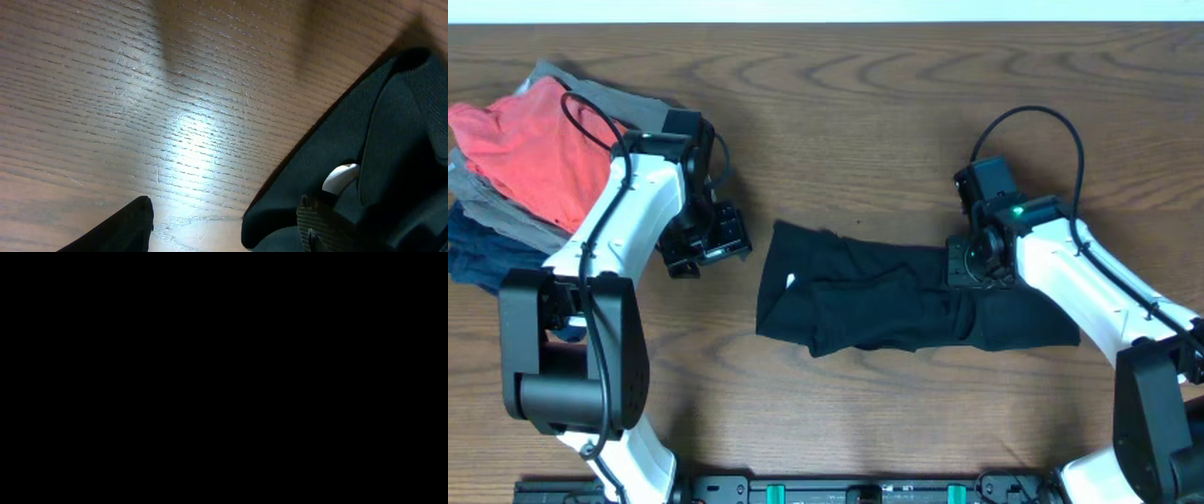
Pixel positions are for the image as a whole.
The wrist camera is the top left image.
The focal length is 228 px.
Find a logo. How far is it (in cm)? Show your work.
Position in the image: (341, 177)
Edge pixels: (326, 191), (355, 164)
Span in pixels = √((355 - 326)² + (191 - 164)²) = 40 px
True span ≈ 2.9 cm
Distance = focal length · true span / span in pixels = 228 · 2.9 / 40 = 16.5 cm
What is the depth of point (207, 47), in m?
0.111
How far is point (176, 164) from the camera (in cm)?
15.2
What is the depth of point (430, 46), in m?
0.120
